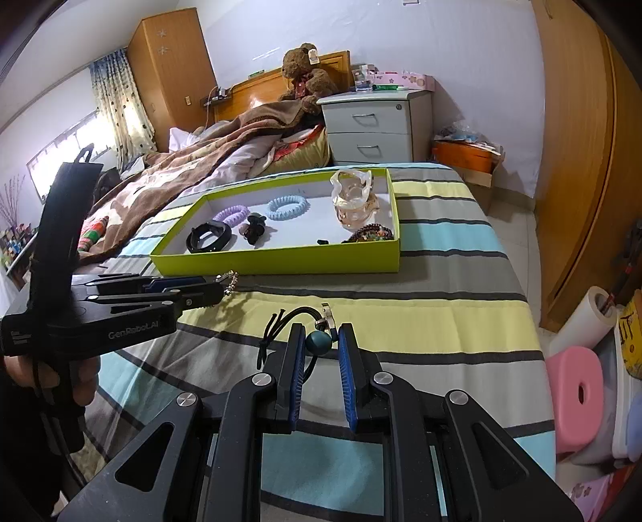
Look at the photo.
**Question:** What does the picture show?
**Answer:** A black gripper holds a dark hair tie with a teal bead above a striped cloth, with a green-rimmed tray of hair ties behind it in a bedroom.

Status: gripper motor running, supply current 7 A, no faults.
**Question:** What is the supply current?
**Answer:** 7 A

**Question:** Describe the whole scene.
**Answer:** Two black grippers reach over a surface covered with a striped yellow, grey and blue cloth, where a green-rimmed tray holds several hair ties. The gripper in front holds a dark hair tie with a teal bead. Behind are a bed with rumpled blankets, a teddy bear, a grey and white drawer unit and wooden cupboards.

**Question:** How far away does the teal bead @ [318, 341] sit from the point where this was shot, in millimeters? Return JSON.
**Answer:** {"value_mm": 114}

